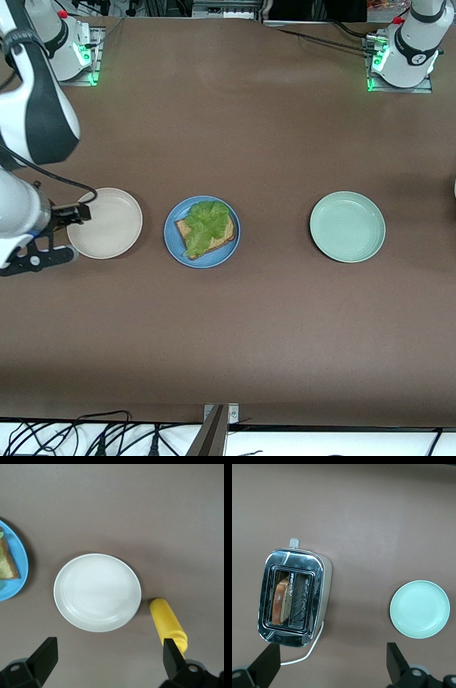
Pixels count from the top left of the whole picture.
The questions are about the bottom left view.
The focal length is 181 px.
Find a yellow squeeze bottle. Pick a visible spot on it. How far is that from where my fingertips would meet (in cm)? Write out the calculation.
Where the fingertips would meet: pixel (112, 642), depth ≈ 16.4 cm
Yellow squeeze bottle: pixel (169, 625), depth ≈ 34.9 cm
Forward = object depth - fingertip depth = 34.9 - 16.4 = 18.5 cm
Right of the fingertips ≈ 9.8 cm
Down from the fingertips ≈ 3.4 cm
Straight-line distance = √(forward² + right² + down²) = √(18.5² + 9.8² + 3.4²) = 21.2 cm
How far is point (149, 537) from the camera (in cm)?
39.6
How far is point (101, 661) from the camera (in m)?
0.51
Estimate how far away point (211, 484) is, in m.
0.36
